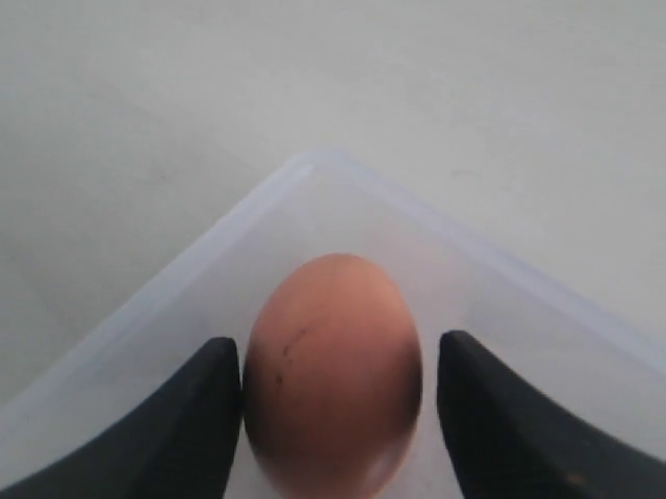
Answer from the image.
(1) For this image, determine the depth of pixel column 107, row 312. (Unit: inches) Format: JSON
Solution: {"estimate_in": 6.8}
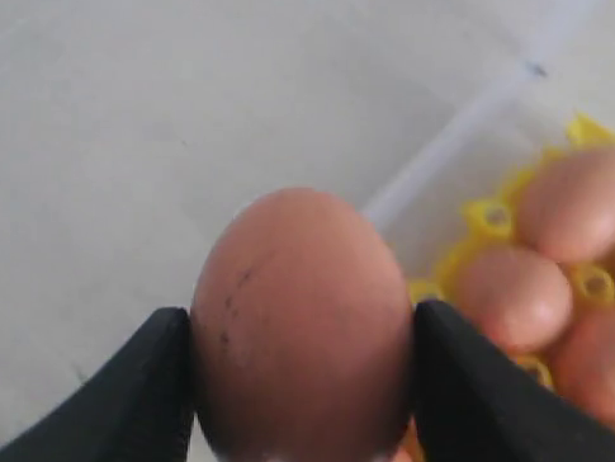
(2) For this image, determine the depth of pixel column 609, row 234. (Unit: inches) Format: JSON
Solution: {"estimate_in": 10.1}
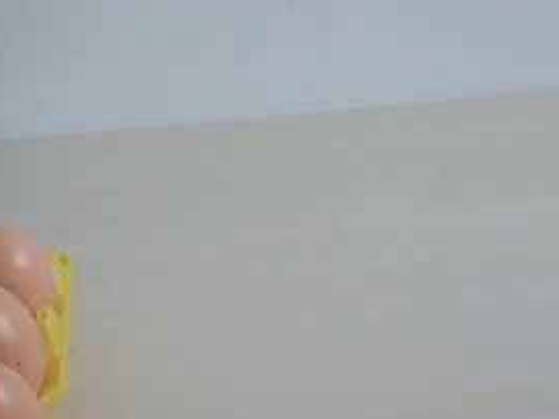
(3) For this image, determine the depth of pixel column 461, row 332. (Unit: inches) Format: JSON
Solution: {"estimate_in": 18.6}
